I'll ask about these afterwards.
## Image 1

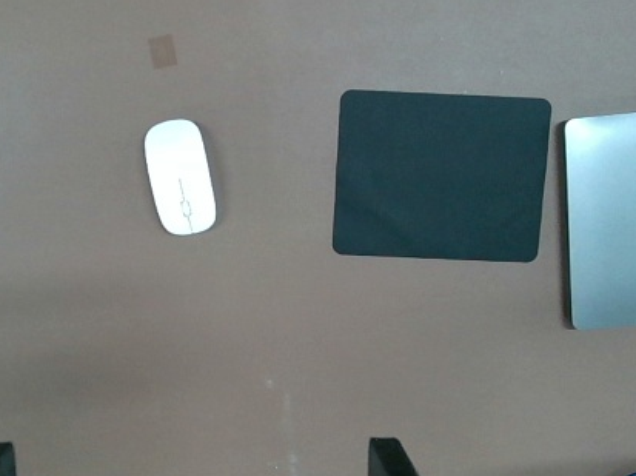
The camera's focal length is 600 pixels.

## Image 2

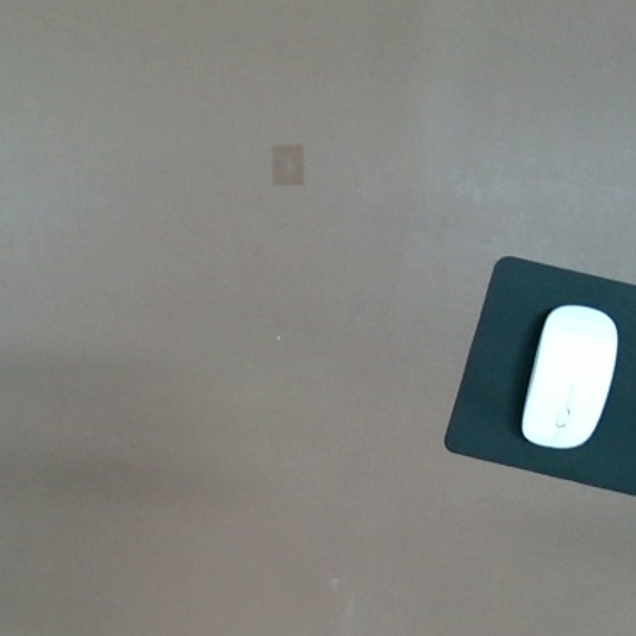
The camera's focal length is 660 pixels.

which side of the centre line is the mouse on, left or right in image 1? left
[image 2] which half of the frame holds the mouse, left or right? right
